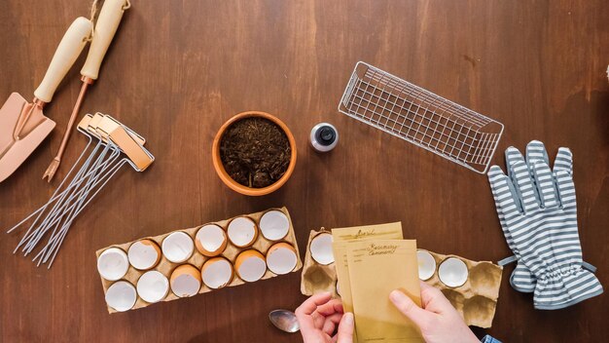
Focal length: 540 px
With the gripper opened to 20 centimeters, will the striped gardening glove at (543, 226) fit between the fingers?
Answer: yes
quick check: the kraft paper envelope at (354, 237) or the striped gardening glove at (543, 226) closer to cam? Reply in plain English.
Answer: Checking the kraft paper envelope at (354, 237) against the striped gardening glove at (543, 226), the one with less depth is the kraft paper envelope.
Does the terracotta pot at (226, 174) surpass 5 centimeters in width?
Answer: yes
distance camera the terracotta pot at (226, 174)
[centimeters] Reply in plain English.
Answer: Along the camera's viewing axis, the terracotta pot at (226, 174) is 75.1 centimeters out.
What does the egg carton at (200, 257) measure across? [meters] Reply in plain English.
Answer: Side to side, the width of the egg carton at (200, 257) is about 0.096 meters.
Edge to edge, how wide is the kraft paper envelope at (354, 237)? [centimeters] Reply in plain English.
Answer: The real width of the kraft paper envelope at (354, 237) is roughly 9.0 centimeters.
